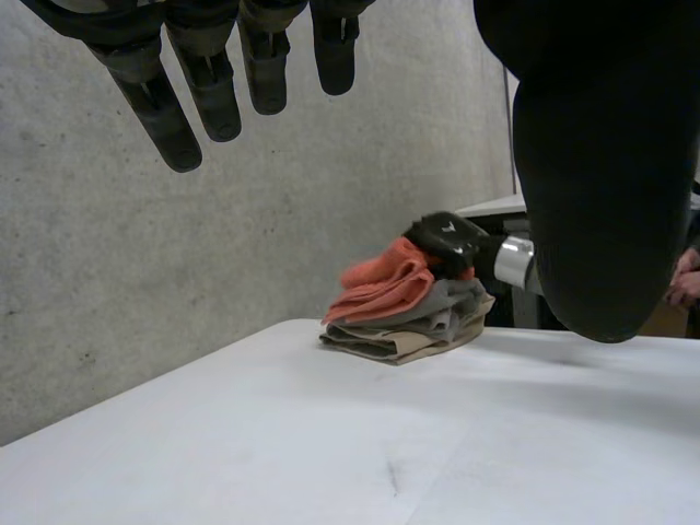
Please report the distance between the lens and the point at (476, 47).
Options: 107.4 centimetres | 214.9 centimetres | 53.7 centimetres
214.9 centimetres
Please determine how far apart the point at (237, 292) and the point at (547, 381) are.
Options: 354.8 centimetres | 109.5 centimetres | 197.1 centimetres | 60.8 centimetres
60.8 centimetres
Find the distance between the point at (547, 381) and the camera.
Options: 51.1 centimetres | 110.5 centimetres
51.1 centimetres
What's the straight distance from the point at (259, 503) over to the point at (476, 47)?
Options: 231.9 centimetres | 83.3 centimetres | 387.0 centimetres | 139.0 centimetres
231.9 centimetres
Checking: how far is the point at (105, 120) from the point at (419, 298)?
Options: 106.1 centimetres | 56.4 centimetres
56.4 centimetres
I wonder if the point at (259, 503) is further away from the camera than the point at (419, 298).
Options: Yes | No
No
